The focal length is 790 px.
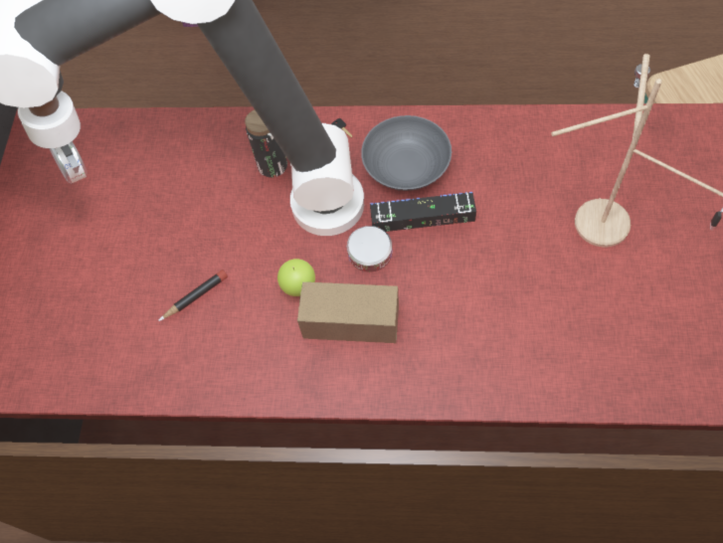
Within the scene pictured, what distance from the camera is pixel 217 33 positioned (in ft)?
3.541

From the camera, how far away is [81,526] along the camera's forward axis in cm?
172.1

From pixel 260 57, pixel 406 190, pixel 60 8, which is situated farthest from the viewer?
pixel 406 190

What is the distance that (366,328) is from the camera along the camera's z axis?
1.364 meters

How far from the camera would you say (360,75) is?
2.551 meters

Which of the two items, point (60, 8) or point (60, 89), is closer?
point (60, 8)

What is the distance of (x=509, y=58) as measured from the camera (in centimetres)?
254.4

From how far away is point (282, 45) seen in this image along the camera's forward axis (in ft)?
8.637

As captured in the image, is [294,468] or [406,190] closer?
[294,468]

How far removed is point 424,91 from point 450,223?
109.5 cm

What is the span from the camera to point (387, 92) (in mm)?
2510

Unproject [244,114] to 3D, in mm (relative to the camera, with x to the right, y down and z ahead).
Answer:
(-250, -333, 1679)

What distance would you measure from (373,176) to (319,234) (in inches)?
6.02

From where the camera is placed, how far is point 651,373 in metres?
1.357

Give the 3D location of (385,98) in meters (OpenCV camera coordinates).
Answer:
(0.076, -0.548, 2.499)

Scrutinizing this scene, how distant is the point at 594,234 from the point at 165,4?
87.5 cm

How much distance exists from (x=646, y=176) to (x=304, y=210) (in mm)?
675

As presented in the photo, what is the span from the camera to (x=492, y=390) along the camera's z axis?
53.59 inches

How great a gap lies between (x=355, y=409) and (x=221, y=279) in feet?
1.177

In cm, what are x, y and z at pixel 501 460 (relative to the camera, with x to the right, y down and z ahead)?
(20.0, 27.0, 111.7)

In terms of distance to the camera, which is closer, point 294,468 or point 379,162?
point 294,468

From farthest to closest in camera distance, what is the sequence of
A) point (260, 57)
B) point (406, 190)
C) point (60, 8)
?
point (406, 190) > point (260, 57) > point (60, 8)

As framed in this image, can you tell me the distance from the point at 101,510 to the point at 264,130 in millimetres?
801
